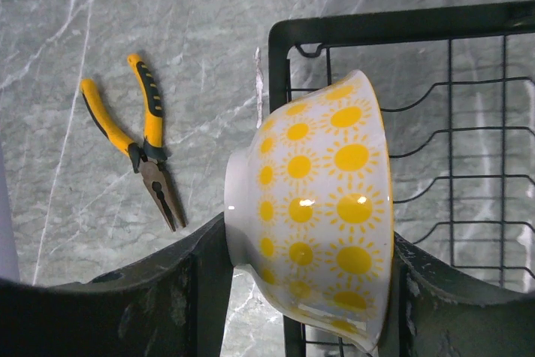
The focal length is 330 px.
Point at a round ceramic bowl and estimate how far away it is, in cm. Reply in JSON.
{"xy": [309, 200], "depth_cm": 10.0}
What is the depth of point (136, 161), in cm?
29.5
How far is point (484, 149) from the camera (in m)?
0.261
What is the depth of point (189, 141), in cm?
29.9
